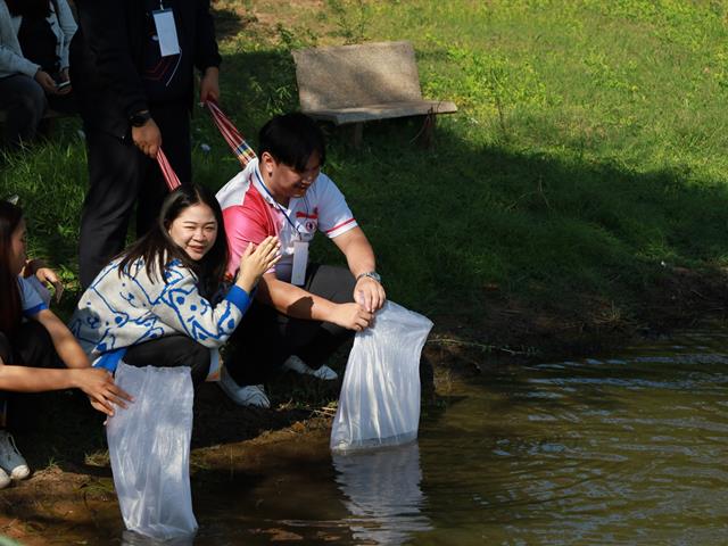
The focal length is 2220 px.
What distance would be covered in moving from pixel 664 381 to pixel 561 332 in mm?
1171

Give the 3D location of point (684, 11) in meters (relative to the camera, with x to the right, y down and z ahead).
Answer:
(3.76, -3.07, 26.03)

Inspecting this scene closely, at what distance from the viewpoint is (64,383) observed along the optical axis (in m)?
7.17

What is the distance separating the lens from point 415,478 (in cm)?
858

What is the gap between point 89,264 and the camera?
29.8 feet

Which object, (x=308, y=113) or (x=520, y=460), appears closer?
(x=520, y=460)

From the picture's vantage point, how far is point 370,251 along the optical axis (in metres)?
9.20

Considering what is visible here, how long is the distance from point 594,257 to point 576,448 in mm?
4440

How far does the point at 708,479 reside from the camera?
852cm

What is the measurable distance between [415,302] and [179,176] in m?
2.43

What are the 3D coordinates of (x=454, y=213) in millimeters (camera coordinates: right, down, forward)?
(573, -378, 14033)

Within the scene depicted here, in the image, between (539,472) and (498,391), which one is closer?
(539,472)

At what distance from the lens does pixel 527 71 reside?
20.5 meters

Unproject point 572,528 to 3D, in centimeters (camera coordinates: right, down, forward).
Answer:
(72, 88, 766)

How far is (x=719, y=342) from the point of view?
39.0 feet

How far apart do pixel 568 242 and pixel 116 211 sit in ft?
16.5

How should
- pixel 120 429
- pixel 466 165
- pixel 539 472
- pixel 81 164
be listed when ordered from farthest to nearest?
pixel 466 165
pixel 81 164
pixel 539 472
pixel 120 429

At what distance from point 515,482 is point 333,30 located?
1376cm

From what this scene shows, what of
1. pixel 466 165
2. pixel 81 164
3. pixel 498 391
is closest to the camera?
pixel 498 391

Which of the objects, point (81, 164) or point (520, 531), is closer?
point (520, 531)

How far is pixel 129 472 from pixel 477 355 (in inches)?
164

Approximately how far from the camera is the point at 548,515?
7864 millimetres

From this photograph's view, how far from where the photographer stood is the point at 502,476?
860 cm
